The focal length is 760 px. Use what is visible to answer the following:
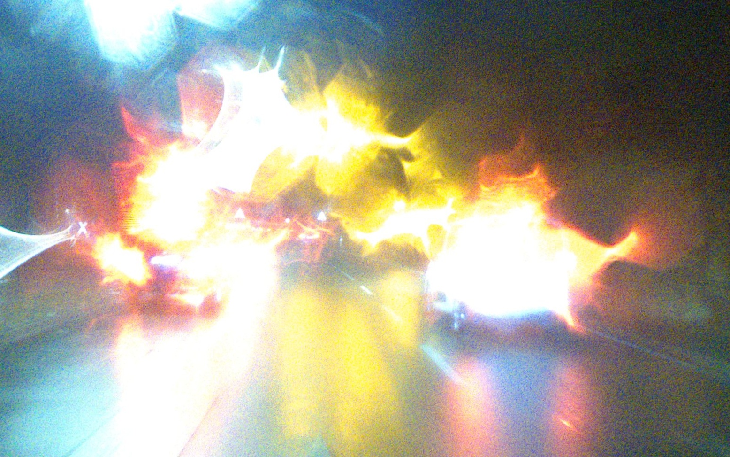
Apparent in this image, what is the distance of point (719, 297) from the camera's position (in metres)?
11.5

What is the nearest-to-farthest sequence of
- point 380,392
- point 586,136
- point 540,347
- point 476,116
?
point 380,392
point 540,347
point 586,136
point 476,116

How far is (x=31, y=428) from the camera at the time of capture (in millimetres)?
6071

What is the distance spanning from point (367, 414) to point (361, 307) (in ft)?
31.1

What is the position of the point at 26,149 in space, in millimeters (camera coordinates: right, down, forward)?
(-20721, -4628, 46212)

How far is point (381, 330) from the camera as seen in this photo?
1221 centimetres

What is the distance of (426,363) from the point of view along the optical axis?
904cm

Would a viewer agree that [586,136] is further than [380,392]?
Yes

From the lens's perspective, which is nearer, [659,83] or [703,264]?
[703,264]

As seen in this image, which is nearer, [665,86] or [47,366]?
[47,366]

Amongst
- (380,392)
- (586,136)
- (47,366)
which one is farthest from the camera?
(586,136)

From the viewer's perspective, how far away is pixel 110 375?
8.12m

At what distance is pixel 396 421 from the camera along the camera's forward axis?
21.8 feet

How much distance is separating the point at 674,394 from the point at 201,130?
2424 cm

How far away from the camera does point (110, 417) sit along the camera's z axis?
20.6ft

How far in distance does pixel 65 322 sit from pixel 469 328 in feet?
23.0

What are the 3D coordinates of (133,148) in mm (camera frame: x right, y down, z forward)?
(-8816, -2915, 28769)

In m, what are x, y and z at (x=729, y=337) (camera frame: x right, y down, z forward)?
(4.90, 1.40, 10.26)

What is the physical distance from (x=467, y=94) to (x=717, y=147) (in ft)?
68.8

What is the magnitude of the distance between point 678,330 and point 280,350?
6.02m

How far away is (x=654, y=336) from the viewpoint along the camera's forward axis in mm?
11064

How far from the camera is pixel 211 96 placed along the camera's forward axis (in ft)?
96.1

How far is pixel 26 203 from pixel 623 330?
4332 centimetres
